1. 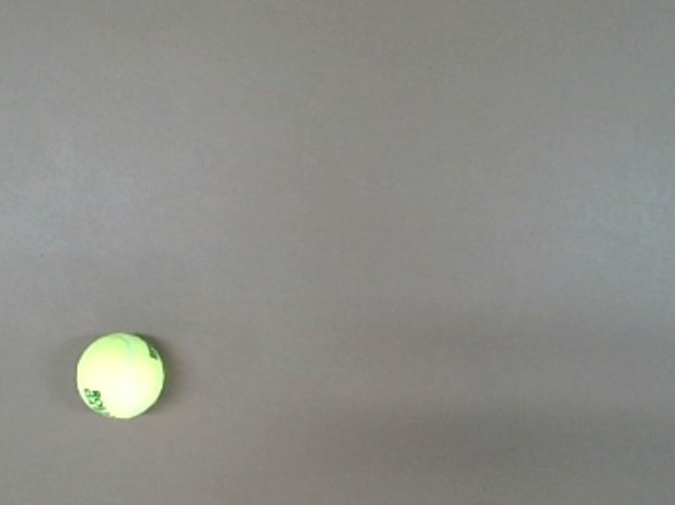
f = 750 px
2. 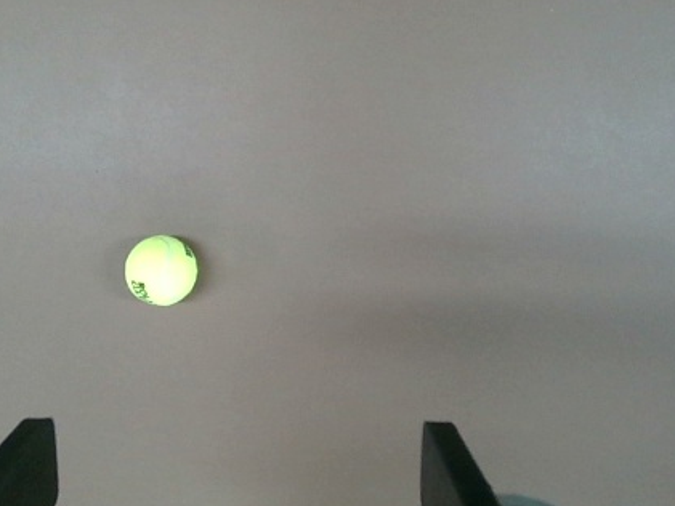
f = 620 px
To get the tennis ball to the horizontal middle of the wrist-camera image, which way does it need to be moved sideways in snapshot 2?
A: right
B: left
A: right
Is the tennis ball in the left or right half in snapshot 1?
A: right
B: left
B: left
